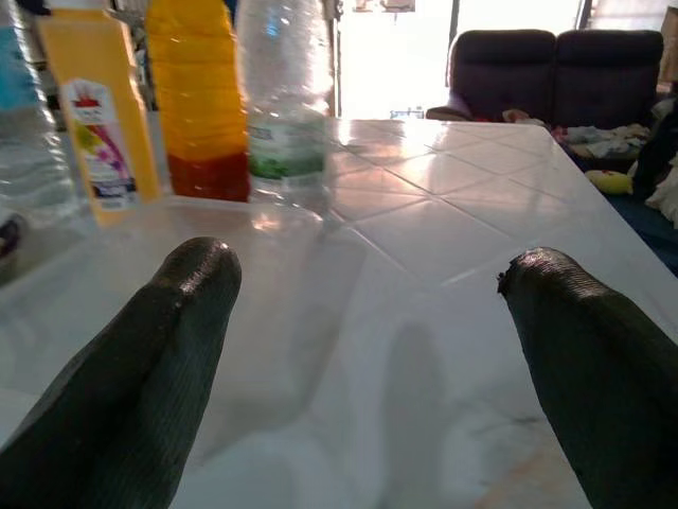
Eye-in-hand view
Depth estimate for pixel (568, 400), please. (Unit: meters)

0.076 meters

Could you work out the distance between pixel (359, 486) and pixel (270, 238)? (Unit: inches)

8.1 inches

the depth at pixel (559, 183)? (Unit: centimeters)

46.1 centimeters

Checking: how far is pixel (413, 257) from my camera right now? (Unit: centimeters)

30.8 centimeters

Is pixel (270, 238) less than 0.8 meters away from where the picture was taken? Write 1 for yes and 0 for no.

1

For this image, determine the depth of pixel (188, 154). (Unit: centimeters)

32.3 centimeters

